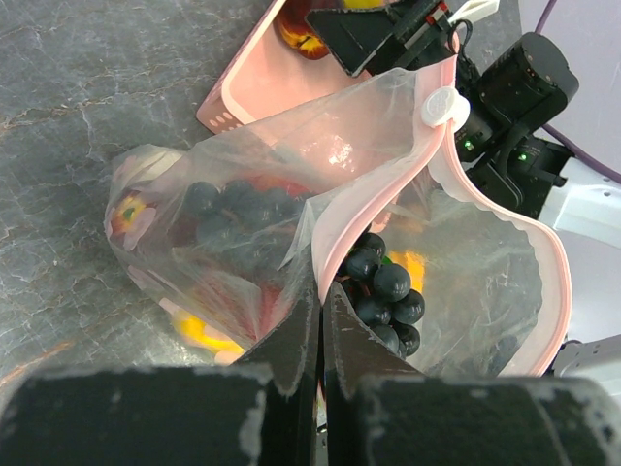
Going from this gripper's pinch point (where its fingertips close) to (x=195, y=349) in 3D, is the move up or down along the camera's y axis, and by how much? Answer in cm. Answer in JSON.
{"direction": "down", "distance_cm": 9.0}

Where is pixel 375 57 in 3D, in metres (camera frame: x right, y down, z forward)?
(0.061, -0.164, 0.391)

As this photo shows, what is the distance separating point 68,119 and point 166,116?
79 millimetres

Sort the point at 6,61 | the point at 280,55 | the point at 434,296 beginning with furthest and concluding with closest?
the point at 280,55 > the point at 6,61 > the point at 434,296

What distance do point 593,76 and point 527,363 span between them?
771 mm

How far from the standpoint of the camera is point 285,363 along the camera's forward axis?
78 millimetres

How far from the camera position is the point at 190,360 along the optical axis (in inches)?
15.41

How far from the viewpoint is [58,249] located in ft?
1.10

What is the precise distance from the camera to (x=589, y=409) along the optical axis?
3.1cm

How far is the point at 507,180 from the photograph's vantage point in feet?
1.24

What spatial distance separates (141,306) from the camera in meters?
0.37

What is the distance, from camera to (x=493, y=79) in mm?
351

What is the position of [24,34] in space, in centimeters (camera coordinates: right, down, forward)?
(-21.8, -15.2, 32.8)

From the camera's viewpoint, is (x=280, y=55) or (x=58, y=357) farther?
(x=280, y=55)

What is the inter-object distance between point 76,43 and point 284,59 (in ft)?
0.66

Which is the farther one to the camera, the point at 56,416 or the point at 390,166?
the point at 390,166

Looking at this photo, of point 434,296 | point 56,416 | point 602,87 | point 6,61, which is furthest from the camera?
point 602,87

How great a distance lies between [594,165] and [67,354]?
48.4 cm

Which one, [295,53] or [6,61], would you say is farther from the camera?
[295,53]

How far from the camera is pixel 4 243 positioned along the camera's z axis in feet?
1.03

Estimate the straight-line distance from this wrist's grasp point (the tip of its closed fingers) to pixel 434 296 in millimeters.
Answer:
85

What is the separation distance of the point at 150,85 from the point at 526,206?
1.191ft

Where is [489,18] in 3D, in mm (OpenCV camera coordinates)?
(316, -378, 724)

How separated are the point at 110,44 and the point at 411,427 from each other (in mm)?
416

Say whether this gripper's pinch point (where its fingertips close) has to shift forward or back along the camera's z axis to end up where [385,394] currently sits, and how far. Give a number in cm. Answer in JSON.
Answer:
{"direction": "back", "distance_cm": 11.7}

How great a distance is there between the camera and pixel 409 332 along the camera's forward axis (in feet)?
0.68

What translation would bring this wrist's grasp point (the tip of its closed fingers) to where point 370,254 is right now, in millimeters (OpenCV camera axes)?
(24, -9, 50)
